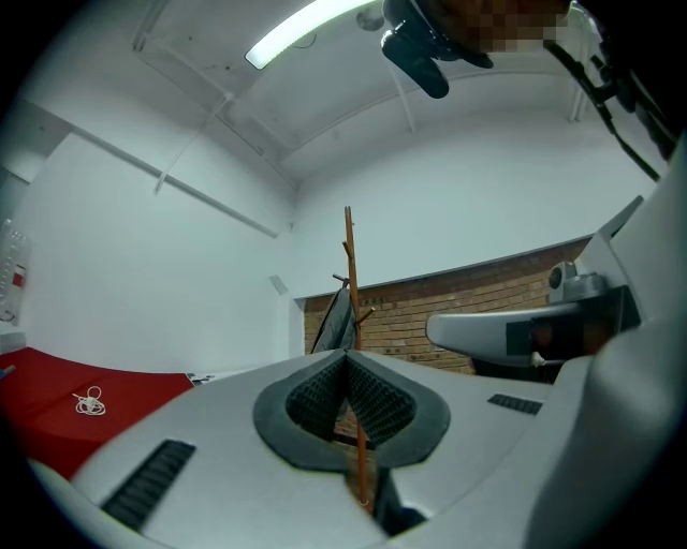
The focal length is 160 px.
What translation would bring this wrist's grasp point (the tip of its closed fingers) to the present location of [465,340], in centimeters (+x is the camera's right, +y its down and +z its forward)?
(6.5, -1.3, -3.0)

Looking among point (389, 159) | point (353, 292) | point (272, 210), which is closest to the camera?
point (353, 292)

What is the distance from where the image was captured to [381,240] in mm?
1326

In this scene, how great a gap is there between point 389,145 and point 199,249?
7.019 feet

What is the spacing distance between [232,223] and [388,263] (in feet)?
4.674

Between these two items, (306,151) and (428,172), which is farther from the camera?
(306,151)

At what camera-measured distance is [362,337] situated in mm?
1321

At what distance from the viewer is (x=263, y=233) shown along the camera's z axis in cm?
161.2

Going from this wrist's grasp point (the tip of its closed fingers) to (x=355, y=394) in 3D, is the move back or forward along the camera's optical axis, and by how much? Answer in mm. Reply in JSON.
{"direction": "back", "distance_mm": 21}

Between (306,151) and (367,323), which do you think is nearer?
(367,323)

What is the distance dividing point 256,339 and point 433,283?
1.571m

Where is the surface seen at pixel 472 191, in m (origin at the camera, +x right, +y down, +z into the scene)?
(1.019, -0.645, 1.002)

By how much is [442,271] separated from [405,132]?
168.1cm

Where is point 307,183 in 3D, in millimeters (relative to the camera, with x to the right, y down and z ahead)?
(-502, -1259, 2096)

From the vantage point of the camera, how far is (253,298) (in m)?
1.396

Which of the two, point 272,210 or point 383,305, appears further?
point 272,210

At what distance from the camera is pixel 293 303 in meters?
1.645

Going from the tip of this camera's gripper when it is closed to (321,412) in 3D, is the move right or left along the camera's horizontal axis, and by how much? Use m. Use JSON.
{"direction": "left", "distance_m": 0.021}

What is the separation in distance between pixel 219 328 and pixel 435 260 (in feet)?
5.582

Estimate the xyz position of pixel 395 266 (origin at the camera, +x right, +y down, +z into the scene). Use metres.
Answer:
(0.400, -0.051, 1.211)

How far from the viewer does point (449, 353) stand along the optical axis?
3.142 feet

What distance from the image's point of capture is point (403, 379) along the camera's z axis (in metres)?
0.068

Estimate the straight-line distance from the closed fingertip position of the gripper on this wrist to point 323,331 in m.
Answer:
0.408

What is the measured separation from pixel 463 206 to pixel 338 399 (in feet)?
4.719

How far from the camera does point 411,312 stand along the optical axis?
117.2 cm

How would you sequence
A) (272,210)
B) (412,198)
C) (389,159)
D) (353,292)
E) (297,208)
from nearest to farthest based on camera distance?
1. (353,292)
2. (412,198)
3. (389,159)
4. (272,210)
5. (297,208)

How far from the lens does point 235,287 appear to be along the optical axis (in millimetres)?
1255
